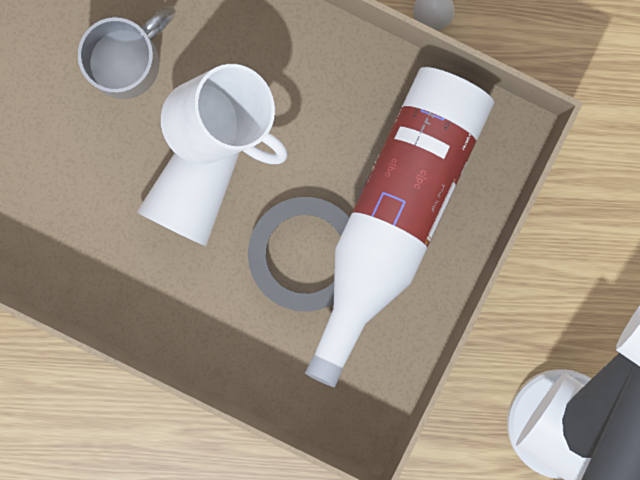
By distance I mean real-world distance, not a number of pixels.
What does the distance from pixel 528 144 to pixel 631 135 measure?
0.101 meters

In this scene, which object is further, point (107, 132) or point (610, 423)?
point (107, 132)

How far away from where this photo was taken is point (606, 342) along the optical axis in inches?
96.02

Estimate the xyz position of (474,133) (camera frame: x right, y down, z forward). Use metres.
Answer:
(0.142, -0.098, 2.305)

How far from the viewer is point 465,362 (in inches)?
96.02

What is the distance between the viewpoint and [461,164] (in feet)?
7.555

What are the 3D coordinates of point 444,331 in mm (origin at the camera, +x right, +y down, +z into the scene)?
(121, 89, 2436)

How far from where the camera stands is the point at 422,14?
240.6 centimetres

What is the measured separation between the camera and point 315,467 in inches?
95.99

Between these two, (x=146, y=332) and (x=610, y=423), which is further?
(x=146, y=332)

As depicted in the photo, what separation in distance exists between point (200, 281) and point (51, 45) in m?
0.271

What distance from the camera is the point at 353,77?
2.438 m

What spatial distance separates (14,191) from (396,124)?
1.288 ft

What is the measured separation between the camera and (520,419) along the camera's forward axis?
7.885ft

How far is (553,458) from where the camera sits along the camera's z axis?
2223 millimetres

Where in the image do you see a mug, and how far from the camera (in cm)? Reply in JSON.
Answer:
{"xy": [221, 117], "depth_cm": 237.4}

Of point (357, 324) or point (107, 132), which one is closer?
point (357, 324)

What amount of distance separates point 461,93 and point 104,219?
0.385 m
